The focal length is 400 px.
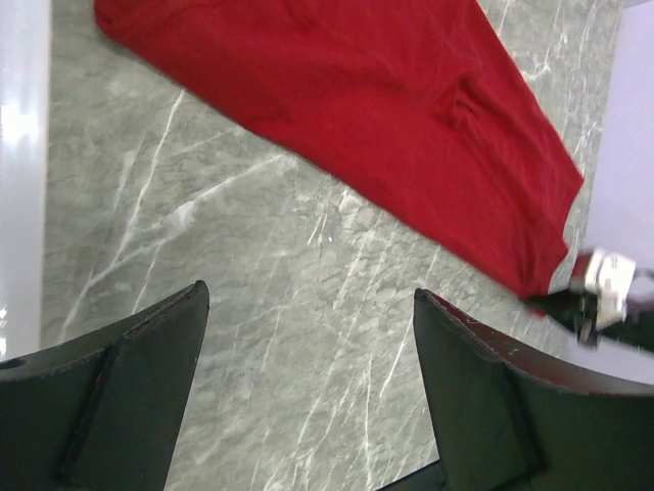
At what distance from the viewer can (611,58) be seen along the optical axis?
0.671m

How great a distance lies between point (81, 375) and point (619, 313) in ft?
1.634

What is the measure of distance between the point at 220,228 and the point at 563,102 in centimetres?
55.4

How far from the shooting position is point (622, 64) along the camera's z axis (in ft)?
2.268

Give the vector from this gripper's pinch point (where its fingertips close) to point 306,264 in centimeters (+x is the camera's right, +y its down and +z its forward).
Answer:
(-0.9, -0.5, 16.4)

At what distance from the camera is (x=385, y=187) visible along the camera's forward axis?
0.348m

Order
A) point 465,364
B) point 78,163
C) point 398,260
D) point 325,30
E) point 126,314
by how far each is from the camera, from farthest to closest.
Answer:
point 398,260 → point 325,30 → point 126,314 → point 78,163 → point 465,364

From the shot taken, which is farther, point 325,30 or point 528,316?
point 528,316

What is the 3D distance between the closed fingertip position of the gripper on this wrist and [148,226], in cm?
13.5

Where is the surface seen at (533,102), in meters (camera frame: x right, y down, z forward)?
(0.255, -0.177, 0.484)

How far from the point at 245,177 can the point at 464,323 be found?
0.657 ft

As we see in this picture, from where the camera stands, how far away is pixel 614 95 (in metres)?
0.695

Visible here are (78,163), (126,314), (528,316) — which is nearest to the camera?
(78,163)

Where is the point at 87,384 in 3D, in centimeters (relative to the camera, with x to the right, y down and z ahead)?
(-4.5, 2.6, 7.5)

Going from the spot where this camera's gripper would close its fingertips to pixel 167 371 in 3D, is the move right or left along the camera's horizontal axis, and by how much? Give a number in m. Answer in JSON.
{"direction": "left", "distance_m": 0.039}

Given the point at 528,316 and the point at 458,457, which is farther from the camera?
the point at 528,316

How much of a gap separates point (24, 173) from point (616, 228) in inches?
31.89

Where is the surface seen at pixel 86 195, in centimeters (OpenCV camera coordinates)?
(-12.9, -2.8, 21.3)

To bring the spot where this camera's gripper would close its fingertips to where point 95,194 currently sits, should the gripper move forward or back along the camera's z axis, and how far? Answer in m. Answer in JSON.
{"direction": "forward", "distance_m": 0.067}

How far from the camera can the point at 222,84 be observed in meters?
0.243

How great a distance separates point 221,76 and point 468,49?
0.275 m

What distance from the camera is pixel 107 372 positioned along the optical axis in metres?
0.082

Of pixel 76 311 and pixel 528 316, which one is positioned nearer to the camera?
pixel 76 311

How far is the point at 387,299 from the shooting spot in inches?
15.00

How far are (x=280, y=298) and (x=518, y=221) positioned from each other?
0.355 meters

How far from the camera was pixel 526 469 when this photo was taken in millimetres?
67

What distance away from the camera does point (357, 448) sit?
38.1 centimetres
